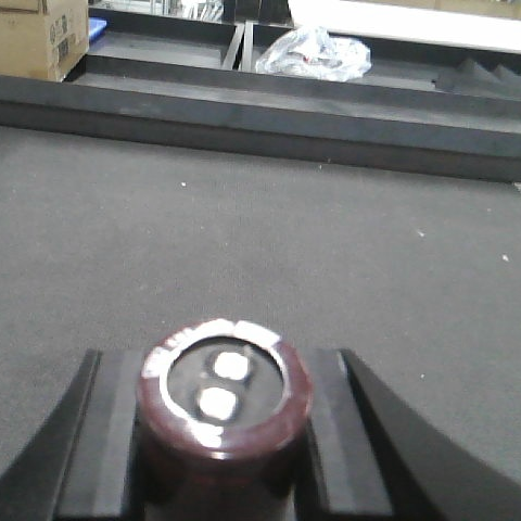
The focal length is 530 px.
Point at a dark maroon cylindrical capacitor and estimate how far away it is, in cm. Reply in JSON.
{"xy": [224, 390], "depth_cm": 9.2}
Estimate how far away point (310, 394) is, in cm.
9.3
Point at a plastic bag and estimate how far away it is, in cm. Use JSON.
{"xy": [306, 51], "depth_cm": 141.5}
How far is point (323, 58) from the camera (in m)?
1.40
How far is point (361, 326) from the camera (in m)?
0.51
